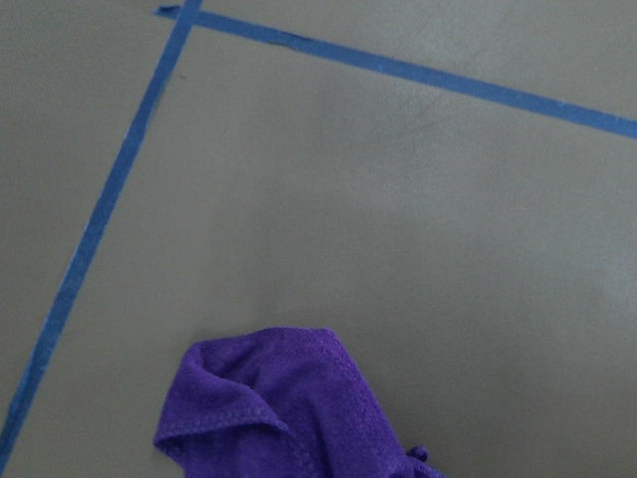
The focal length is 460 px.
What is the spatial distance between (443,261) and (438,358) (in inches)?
1.82

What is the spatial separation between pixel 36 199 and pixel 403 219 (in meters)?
0.187

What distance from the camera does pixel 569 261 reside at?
22.5cm

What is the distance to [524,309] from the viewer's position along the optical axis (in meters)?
0.220

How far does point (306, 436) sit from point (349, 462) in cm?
2.0

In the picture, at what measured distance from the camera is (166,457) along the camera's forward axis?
208mm

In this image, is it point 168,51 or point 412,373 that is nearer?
point 412,373

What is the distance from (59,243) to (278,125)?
0.411 feet

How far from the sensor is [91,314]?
22.2 cm

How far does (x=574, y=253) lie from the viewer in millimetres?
226

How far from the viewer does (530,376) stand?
21.4cm

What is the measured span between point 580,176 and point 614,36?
0.086 metres

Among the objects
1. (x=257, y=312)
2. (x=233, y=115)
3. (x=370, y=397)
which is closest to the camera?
(x=370, y=397)

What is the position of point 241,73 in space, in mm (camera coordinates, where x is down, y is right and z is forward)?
(-89, -42, 249)

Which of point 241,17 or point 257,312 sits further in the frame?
point 241,17

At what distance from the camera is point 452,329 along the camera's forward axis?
21.9 centimetres

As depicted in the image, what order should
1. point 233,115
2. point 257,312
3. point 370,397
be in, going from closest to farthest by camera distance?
point 370,397, point 257,312, point 233,115

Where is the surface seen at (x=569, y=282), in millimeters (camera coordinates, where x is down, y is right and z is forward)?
(22, 121, 223)

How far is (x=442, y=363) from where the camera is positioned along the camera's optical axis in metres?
0.215

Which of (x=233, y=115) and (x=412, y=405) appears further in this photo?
(x=233, y=115)

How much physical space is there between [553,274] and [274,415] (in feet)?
0.485

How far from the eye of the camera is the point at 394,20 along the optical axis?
255mm

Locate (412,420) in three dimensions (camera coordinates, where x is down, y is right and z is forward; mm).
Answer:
(84, 42, 210)
